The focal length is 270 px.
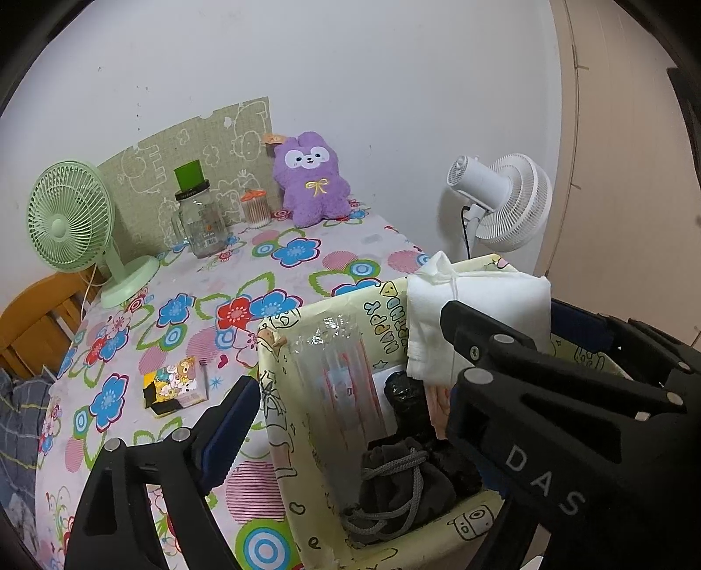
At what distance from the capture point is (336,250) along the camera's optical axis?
420 millimetres

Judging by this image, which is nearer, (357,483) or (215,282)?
(357,483)

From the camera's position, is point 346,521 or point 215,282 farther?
point 215,282

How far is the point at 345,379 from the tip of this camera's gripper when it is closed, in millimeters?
35

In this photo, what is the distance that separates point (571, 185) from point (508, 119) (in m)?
0.385

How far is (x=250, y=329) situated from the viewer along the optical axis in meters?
0.305

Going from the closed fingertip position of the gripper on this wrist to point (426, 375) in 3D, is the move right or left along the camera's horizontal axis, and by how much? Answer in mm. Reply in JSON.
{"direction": "right", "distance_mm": 44}

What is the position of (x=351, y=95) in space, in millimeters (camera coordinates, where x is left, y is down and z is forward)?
(5, -488, 487)

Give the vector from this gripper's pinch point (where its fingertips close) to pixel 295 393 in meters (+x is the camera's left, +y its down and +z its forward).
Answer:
(0.036, 0.021, 0.032)

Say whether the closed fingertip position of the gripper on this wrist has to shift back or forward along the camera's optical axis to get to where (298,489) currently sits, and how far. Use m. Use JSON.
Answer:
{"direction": "back", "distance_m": 0.040}

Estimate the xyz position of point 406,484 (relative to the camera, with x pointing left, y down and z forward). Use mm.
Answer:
(-29, 97, 122)

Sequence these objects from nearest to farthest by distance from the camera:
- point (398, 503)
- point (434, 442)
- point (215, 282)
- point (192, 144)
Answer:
point (398, 503) → point (434, 442) → point (215, 282) → point (192, 144)

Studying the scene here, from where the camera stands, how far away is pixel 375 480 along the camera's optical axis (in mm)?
131

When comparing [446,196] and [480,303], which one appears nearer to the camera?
[480,303]

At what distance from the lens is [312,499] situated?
0.095 meters

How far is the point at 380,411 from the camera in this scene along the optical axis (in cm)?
17.1

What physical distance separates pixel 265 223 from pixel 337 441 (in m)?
0.496

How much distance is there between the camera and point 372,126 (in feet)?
1.808

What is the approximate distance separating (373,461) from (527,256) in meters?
1.220

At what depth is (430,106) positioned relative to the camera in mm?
551

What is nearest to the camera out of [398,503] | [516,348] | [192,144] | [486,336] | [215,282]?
[516,348]

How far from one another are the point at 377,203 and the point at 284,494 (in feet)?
2.304

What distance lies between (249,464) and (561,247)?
4.103ft

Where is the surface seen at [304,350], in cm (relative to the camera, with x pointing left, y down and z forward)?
(3.2, 2.9, 17.0)

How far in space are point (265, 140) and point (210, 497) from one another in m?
0.612

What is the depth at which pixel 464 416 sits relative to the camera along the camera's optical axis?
0.056 metres

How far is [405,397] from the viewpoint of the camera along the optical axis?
0.557 ft
